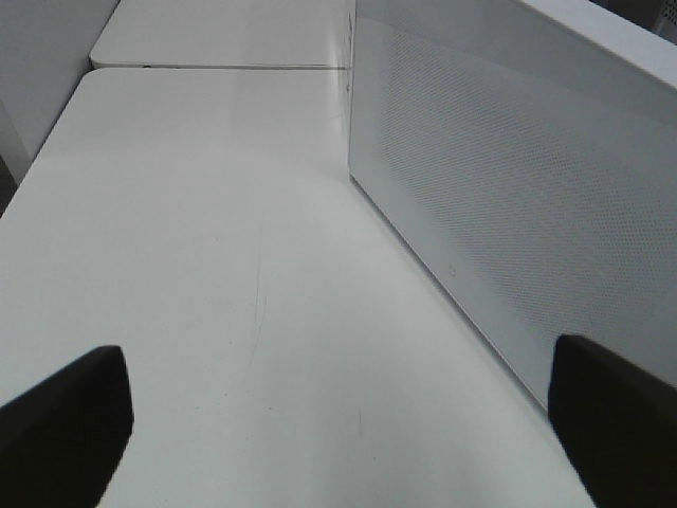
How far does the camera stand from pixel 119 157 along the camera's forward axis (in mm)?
584

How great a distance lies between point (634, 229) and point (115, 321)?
0.385m

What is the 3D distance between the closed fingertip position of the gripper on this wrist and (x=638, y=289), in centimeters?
22.1

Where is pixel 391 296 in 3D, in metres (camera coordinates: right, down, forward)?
(0.049, 0.058, 0.460)

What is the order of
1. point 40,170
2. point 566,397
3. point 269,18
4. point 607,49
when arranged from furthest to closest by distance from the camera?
point 269,18
point 40,170
point 607,49
point 566,397

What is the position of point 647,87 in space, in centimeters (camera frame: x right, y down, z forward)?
(13.7, -6.3, 23.2)

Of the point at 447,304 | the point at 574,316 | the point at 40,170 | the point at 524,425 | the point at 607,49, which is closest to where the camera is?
the point at 607,49

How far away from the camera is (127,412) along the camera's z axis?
11.9 cm

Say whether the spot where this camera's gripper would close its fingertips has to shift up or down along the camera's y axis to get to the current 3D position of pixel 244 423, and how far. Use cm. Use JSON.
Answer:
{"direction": "down", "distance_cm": 10.9}

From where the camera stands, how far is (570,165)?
28.8 cm

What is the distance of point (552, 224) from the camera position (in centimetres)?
31.6

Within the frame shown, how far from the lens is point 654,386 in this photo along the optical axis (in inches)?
3.69

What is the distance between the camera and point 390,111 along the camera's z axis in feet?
1.444

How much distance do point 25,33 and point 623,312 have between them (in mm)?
616

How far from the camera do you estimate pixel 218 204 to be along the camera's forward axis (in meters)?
0.534

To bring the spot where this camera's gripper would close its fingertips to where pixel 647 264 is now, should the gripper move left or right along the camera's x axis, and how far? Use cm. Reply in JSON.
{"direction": "right", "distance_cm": 15.6}

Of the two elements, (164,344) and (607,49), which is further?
(164,344)

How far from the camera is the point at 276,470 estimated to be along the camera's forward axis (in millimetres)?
361

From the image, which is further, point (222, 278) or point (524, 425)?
point (222, 278)

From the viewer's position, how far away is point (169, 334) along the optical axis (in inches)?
16.98

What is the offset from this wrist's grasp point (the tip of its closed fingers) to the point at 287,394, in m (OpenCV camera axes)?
(-0.037, 0.092, 0.277)

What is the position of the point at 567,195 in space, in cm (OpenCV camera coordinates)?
(13.1, -2.0, 29.7)

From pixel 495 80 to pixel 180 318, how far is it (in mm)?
307

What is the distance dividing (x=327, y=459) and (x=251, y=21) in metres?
0.657

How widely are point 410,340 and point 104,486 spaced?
34.2cm

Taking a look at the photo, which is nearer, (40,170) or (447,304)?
(447,304)

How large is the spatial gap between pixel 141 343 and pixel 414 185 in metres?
0.261
